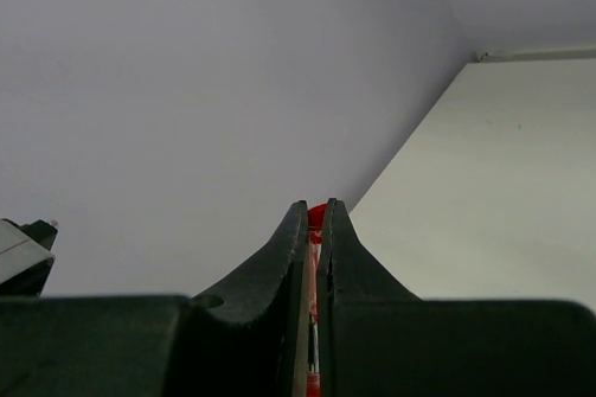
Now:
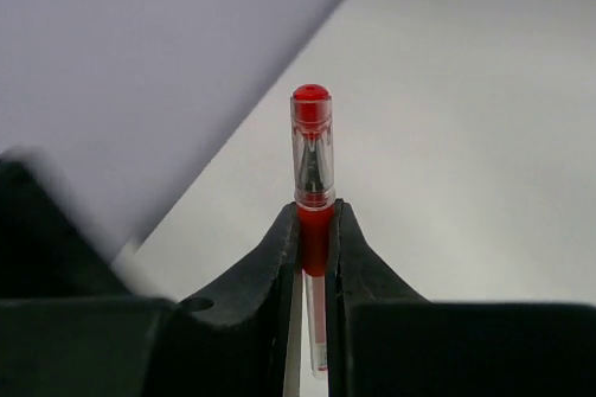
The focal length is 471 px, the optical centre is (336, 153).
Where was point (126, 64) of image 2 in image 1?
[214, 186]
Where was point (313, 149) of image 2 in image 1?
moved
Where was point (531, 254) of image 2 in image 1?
out of view
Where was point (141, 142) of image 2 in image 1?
[222, 269]
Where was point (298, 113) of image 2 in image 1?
moved
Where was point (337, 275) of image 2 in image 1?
on the gripper
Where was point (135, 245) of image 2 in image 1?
hidden
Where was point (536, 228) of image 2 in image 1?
out of view
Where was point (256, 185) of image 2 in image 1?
hidden
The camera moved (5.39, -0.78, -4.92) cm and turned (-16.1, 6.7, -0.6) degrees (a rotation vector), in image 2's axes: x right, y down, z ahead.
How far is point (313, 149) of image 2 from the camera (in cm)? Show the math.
Same point in image 1: it moved, so can't triangulate
Depth: about 11.4 cm
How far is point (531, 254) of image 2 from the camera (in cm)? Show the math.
Same point in image 1: out of view, so can't triangulate
Depth: about 41.2 cm
